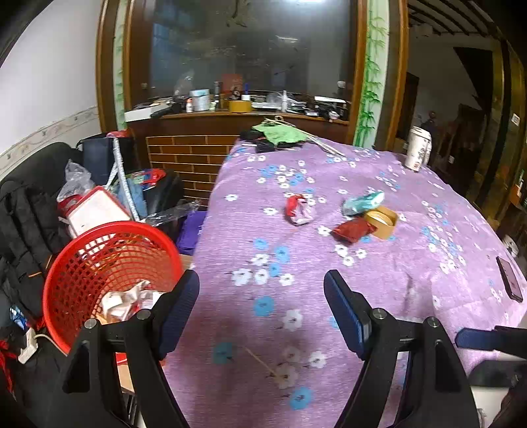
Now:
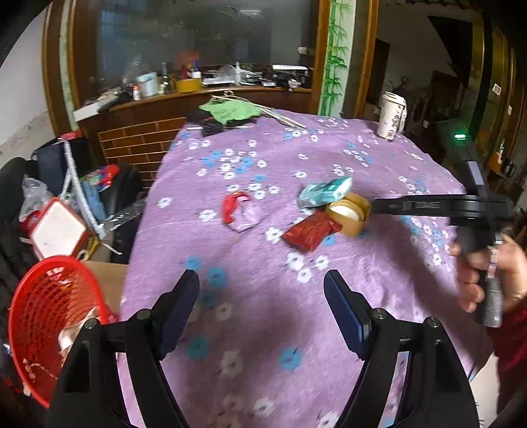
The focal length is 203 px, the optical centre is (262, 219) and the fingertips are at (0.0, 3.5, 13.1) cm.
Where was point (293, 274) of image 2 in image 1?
[340, 258]
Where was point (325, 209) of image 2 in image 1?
[363, 215]
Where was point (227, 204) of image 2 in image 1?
[290, 202]
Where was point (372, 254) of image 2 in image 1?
[399, 252]
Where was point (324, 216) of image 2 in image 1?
[363, 220]
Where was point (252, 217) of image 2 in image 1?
[309, 214]
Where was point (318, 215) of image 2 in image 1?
[358, 219]
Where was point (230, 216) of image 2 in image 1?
[291, 212]
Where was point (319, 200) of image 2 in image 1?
[360, 207]
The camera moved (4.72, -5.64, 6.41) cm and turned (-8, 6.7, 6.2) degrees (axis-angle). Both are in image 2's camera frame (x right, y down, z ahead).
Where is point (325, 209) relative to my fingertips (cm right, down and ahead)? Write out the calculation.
Same point in image 1: (363, 215)
Lens distortion: small
With the camera's turn undone = (363, 215) rotated by (8, -6.7, -6.2) degrees = (334, 178)
Parallax in y = 178 - 209 = -31 px
Pixels from centre = 178 - 219 = -41 px
Depth = (focal length · move down - pixels from centre · move ahead) / parallax = (203 · (-5.64) - (-41) · 6.41) / (-31) = (-1144.92 - (-262.81)) / (-31) = -882.11 / (-31) = 28.5 cm
Right of the camera ≈ 9.3 cm
Down from the camera ≈ -1.4 cm
Offset = (right, down, depth) - fingertips = (9.3, -1.4, 28.5) - (0.0, 3.5, 13.1) = (9.3, -4.9, 15.4) cm
Would the fingertips close on that exact spot? no
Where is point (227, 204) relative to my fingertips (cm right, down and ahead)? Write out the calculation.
Same point in image 1: (290, 202)
Lens distortion: small
With the camera's turn undone = (290, 202) rotated by (8, -6.7, -6.2) degrees = (263, 172)
Parallax in x = 263 - 227 = 36 px
Pixels from centre = 263 - 262 = 1 px
Depth = (focal length · move right - pixels from centre · move ahead) / parallax = (203 · 4.72 - 1 · 6.41) / 36 = (958.16 - 6.41) / 36 = 951.75 / 36 = 26.4 cm
Right of the camera = (x - centre x) · depth / focal length = (227 - 262) · 26.4 / 203 = -4.6 cm
Down from the camera = (y - centre y) · depth / focal length = (204 - 219) · 26.4 / 203 = -2.0 cm
Offset = (right, down, depth) - fingertips = (-4.6, -2.0, 26.4) - (0.0, 3.5, 13.1) = (-4.6, -5.5, 13.3) cm
Would the fingertips close on that exact spot? no
